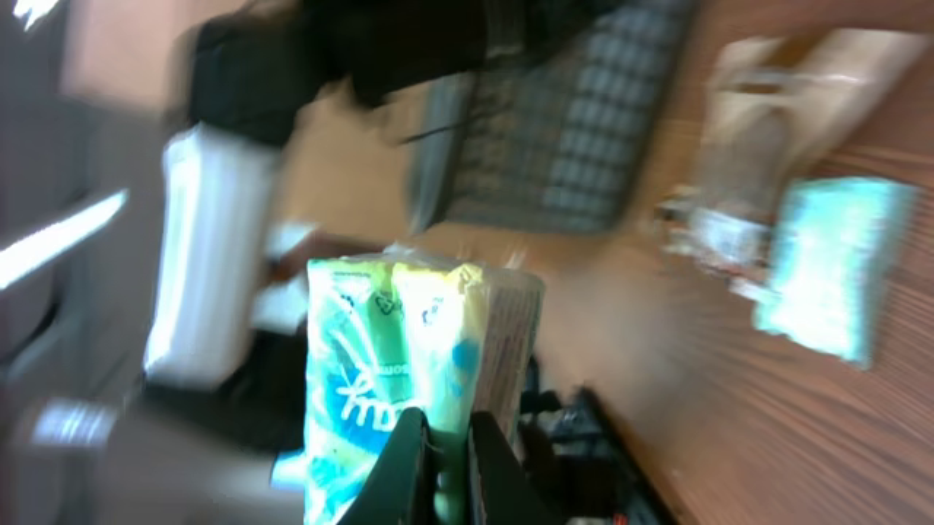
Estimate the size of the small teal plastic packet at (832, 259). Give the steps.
Real span ≈ 12.5 cm
Edge pixels: (809, 348), (854, 179)
Apparent span = √((854 - 809)² + (348 - 179)²) = 175 px
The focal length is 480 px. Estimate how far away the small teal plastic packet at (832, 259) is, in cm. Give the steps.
Depth = focal length × real span / apparent span = 480 × 12.5 / 175 = 34.3 cm
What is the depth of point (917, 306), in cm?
30.0
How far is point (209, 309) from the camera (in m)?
0.307
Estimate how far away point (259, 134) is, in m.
0.253
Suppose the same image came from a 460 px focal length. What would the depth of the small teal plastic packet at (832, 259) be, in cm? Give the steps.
Depth = focal length × real span / apparent span = 460 × 12.5 / 175 = 32.9 cm
